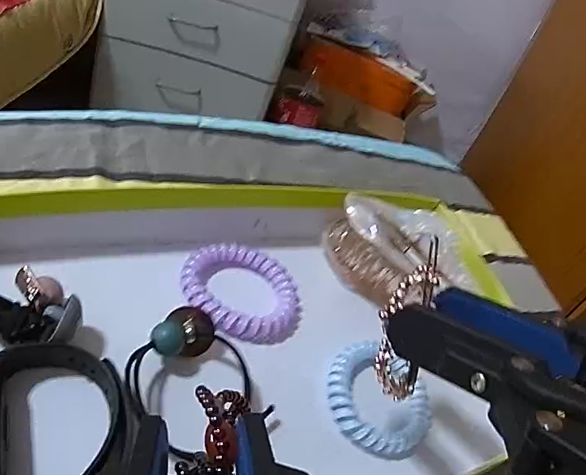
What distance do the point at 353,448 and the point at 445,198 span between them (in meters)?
0.241

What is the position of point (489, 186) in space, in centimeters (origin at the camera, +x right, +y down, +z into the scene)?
(53.4, -14.9, 124.8)

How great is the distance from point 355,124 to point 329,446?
1.076 meters

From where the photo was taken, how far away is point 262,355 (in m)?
0.200

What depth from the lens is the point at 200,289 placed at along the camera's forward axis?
0.202m

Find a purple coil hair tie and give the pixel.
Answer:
(242, 293)

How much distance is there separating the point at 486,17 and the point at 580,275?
0.827m

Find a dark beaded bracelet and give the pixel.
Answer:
[219, 439]

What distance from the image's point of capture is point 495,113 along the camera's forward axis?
1.335 meters

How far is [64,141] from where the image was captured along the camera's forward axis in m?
0.254

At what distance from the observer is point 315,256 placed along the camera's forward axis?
259mm

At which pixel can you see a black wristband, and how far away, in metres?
(16, 433), 0.135 metres

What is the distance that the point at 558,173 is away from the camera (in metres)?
0.925

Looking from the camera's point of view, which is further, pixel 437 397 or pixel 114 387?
pixel 437 397

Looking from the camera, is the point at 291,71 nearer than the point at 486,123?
Yes

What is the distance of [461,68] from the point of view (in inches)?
52.33

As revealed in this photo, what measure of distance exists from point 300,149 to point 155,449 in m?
0.269

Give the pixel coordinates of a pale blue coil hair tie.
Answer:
(374,401)

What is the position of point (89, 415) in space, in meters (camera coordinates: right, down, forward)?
(-0.070, 0.062, 0.152)

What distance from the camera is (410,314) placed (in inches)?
5.82

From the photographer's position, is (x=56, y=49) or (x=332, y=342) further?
(x=56, y=49)

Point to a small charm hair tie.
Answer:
(31, 304)
